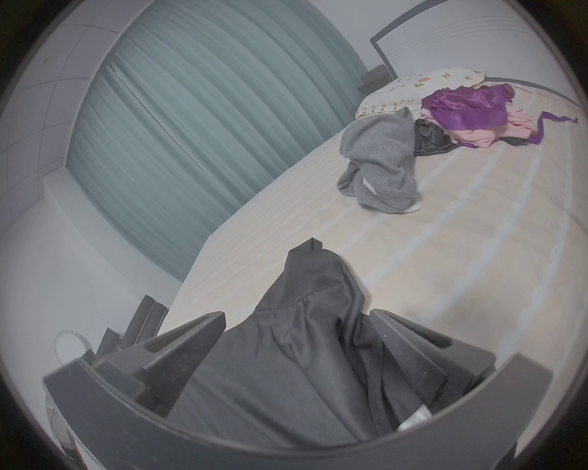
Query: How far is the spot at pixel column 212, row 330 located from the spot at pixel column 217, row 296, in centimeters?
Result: About 40.1 centimeters
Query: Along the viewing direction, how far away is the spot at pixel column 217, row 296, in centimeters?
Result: About 41.4 centimeters
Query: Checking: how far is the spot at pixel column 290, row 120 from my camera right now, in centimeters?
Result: About 111.6 centimeters
